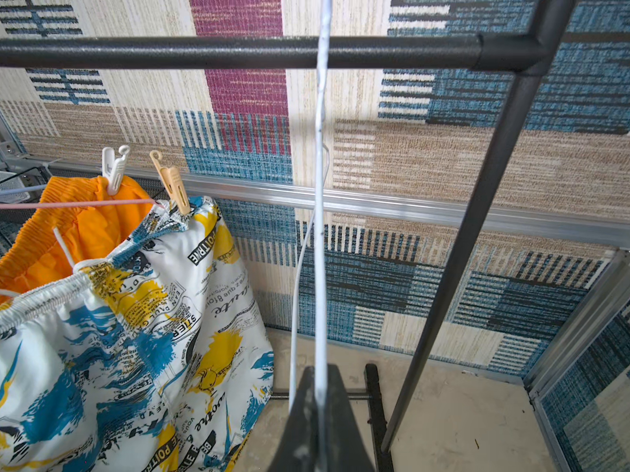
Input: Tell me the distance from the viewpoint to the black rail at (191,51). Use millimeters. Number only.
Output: 157
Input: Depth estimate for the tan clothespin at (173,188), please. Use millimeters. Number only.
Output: 335
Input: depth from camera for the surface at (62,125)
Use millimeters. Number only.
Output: 528
